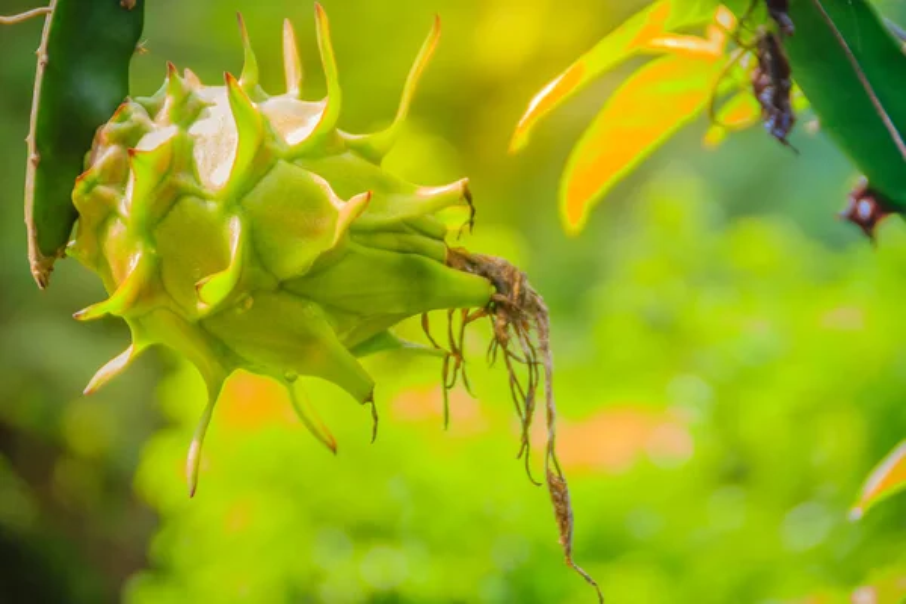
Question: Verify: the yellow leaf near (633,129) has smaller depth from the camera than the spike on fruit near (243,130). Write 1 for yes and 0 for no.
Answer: 0

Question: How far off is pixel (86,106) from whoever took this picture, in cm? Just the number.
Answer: 42.1

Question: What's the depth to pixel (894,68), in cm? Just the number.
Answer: 44.2

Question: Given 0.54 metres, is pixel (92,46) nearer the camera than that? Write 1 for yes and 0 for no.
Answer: 1

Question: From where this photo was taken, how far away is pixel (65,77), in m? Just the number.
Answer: 0.418

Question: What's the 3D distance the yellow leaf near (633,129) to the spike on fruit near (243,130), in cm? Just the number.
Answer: 17.1

